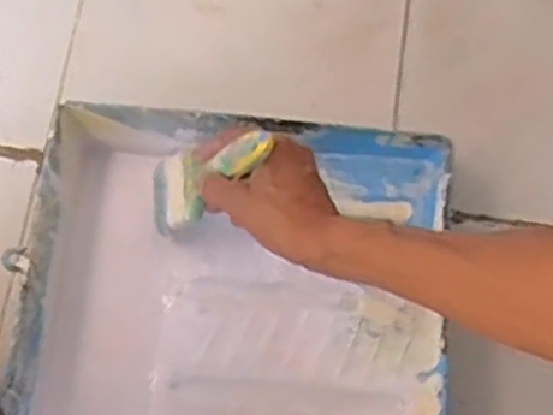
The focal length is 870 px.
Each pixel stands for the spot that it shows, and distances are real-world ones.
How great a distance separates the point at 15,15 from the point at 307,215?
45.3 cm

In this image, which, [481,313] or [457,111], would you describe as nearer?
[481,313]

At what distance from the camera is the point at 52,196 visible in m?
0.737

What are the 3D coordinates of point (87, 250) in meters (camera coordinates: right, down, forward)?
(-0.167, 0.038, 0.761)

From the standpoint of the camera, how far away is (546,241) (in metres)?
0.460

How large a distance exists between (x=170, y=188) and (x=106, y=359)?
0.509 feet

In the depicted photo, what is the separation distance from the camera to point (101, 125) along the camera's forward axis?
77.5 centimetres

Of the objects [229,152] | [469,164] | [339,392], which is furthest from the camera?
[469,164]

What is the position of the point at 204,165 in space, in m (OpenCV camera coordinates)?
(-0.056, -0.032, 0.679)

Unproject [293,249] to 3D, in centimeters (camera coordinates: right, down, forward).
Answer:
(1.2, 2.9, 59.4)

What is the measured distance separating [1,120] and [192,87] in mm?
191

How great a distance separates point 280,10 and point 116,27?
17.1cm

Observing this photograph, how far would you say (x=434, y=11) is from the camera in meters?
0.917

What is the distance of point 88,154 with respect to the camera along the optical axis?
0.794 meters

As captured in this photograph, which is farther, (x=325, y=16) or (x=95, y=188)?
(x=325, y=16)

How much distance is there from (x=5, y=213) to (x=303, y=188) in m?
0.334

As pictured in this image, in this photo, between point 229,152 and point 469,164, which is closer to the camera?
point 229,152

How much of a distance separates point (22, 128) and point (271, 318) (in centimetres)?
30.7

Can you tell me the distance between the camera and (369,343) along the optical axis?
2.393ft

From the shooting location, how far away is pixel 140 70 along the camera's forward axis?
0.884 m

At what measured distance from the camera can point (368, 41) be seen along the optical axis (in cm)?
92.3

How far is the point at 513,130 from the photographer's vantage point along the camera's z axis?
875 millimetres

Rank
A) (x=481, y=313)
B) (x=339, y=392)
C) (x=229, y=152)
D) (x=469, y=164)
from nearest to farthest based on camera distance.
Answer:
(x=481, y=313)
(x=229, y=152)
(x=339, y=392)
(x=469, y=164)
